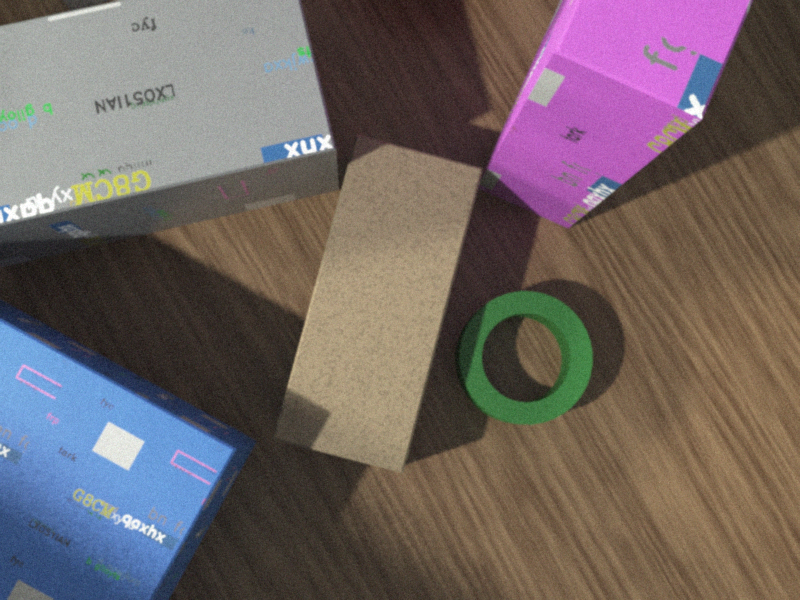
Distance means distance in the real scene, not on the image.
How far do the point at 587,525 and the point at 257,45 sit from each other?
0.211 m

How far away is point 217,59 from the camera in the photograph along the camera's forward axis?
38.6 centimetres

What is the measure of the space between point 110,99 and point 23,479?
0.394 ft

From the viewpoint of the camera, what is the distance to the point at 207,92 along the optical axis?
0.385m

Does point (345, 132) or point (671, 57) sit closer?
point (671, 57)

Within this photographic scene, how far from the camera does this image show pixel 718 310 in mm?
461

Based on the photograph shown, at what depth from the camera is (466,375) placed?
437mm

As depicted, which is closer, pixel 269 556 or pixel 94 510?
pixel 94 510

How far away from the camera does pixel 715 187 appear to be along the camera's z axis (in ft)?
1.527

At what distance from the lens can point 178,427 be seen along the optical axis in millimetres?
371

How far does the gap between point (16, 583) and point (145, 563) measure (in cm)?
3.9

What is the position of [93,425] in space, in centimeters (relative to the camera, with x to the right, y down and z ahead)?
(-9.3, 3.8, 37.0)

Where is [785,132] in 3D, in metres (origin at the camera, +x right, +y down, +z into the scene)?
(0.148, -0.064, 0.468)

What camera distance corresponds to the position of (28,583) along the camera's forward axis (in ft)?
1.198

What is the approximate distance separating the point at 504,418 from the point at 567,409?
23 mm

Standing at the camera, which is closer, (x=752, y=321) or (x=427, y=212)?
(x=427, y=212)

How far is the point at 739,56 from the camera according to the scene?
0.470 m

